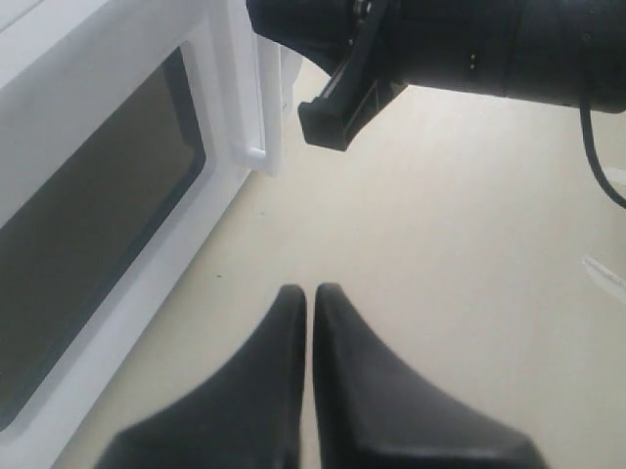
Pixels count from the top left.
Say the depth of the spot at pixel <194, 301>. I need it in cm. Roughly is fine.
41 cm.
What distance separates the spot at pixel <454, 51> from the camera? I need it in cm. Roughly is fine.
21 cm.
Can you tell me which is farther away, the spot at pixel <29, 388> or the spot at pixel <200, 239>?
The spot at pixel <200, 239>.
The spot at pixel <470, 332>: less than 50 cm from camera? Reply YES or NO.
YES.
